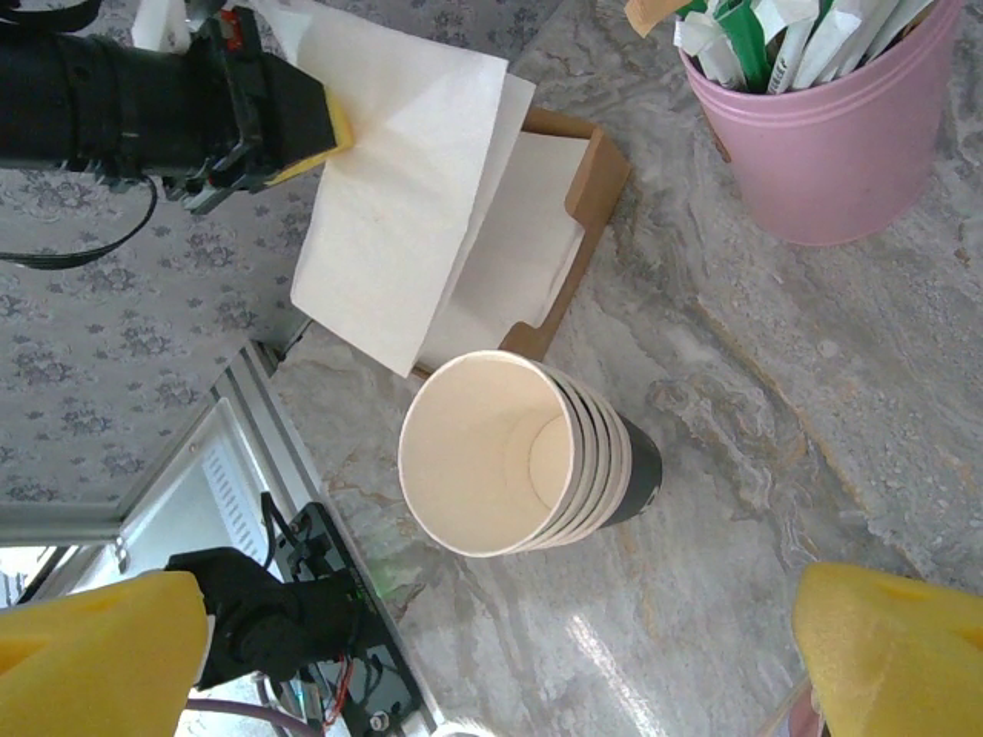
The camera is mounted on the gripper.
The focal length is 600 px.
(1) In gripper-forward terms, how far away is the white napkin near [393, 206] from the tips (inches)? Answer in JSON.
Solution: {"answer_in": 11.5}
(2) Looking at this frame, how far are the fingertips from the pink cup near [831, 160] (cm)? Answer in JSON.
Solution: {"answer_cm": 27.9}
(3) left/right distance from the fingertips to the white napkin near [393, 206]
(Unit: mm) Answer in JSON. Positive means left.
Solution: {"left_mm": 59}
